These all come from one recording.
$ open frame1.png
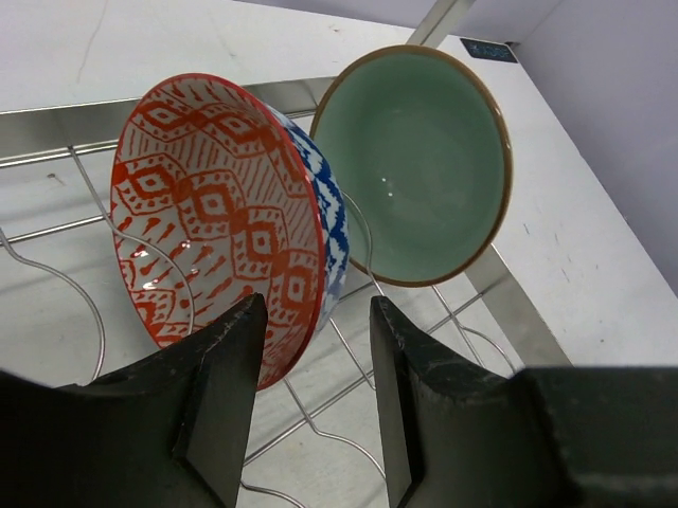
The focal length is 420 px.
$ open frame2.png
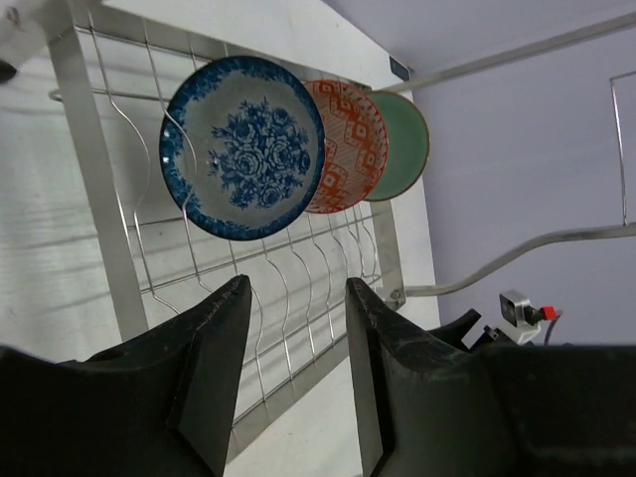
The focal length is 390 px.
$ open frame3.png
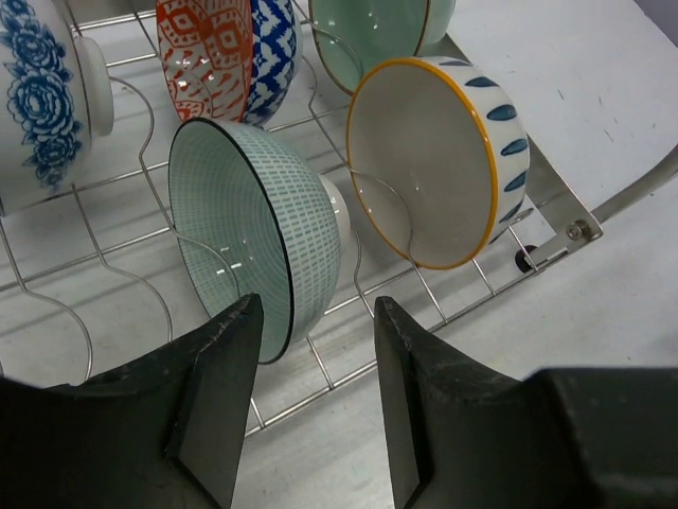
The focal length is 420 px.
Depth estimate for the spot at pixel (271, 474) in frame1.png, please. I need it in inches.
8.5 inches
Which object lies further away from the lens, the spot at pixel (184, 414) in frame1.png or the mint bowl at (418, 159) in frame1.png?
The mint bowl at (418, 159) in frame1.png
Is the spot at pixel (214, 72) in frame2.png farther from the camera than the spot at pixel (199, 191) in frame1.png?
Yes
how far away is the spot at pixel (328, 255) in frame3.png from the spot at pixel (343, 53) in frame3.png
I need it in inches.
7.9 inches
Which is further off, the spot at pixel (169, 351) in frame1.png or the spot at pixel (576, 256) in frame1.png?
The spot at pixel (576, 256) in frame1.png
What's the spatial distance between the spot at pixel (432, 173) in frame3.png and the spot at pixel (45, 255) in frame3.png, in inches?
9.3 inches
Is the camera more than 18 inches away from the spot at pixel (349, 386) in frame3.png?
No
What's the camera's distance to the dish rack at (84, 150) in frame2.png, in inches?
8.3 inches
